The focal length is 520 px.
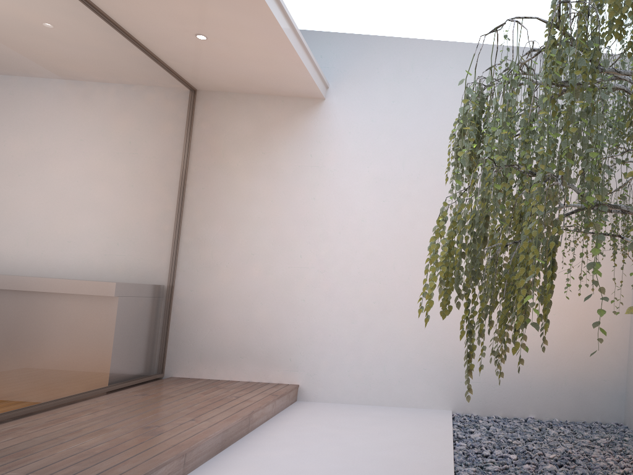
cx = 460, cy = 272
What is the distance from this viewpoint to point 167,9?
3.20 metres

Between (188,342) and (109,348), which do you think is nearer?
(109,348)

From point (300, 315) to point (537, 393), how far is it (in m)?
2.14

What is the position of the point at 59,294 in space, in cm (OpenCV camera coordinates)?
(-242, 13, 312)

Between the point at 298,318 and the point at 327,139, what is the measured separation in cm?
156

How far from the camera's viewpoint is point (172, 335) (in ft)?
14.4

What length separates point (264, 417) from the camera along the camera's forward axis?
3.60 m

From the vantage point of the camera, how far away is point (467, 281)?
73.5 inches

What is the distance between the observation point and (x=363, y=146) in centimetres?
451

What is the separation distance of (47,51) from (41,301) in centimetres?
140

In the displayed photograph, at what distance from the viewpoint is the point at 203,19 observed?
3295mm

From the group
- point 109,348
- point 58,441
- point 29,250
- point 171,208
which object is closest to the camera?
point 58,441

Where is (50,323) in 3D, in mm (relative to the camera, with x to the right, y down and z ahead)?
(-2434, 299, 3079)

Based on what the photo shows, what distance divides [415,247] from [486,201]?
9.61 feet

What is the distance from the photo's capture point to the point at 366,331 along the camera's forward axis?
14.5ft

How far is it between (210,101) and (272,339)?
7.01ft

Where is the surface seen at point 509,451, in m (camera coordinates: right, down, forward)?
(0.33, 1.16, 3.37)

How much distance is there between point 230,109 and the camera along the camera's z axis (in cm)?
450

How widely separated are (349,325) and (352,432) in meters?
1.13

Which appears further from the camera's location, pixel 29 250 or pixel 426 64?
pixel 426 64

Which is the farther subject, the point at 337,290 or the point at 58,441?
the point at 337,290

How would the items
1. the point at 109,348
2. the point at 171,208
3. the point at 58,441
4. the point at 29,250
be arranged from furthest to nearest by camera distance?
the point at 171,208
the point at 109,348
the point at 29,250
the point at 58,441

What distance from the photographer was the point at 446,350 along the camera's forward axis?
14.6 feet
